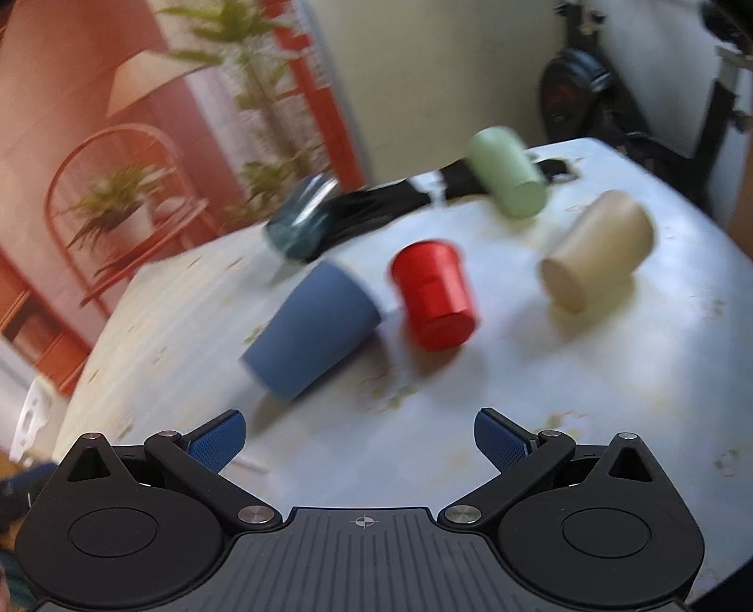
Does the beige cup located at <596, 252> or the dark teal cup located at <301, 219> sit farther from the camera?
The dark teal cup.
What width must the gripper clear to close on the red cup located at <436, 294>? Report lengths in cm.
About 4.9 centimeters.
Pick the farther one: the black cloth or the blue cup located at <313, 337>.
The black cloth.
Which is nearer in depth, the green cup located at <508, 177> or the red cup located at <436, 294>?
The red cup.
